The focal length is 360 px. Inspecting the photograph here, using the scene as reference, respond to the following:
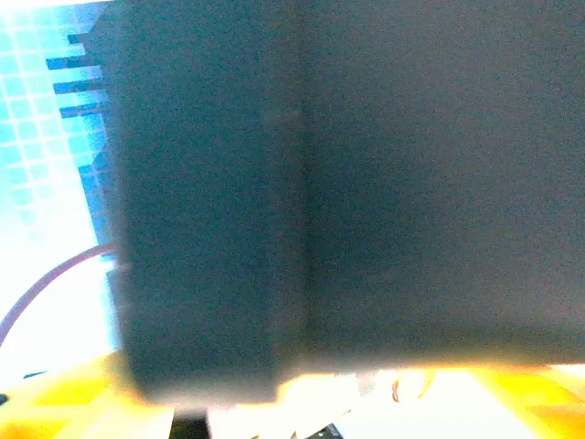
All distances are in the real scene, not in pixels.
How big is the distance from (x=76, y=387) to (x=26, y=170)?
2.359 feet

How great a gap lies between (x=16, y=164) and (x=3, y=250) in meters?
0.155

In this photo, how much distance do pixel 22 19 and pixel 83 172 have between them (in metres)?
0.273

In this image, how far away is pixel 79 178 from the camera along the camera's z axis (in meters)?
0.656

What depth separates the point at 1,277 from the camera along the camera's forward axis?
2.068ft

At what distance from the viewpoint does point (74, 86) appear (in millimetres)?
643

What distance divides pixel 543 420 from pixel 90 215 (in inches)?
29.14

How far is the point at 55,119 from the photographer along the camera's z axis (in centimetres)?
63.9

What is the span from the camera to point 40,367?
0.637 metres

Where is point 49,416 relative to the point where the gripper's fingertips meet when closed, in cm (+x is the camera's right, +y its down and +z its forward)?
(-4.2, -0.2, -3.4)

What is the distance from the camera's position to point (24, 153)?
0.629 meters

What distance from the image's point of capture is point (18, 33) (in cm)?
61.5

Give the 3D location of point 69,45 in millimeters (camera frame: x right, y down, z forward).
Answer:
(-402, -320, 636)

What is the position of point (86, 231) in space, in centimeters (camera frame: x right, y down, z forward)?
(-38.8, 1.6, 66.5)

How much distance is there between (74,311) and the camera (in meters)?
0.647

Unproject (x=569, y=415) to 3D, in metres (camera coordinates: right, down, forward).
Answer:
(0.045, 0.032, 0.058)

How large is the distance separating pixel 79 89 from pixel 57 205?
216 mm

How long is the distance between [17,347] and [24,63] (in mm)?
497

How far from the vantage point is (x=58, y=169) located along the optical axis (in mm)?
646
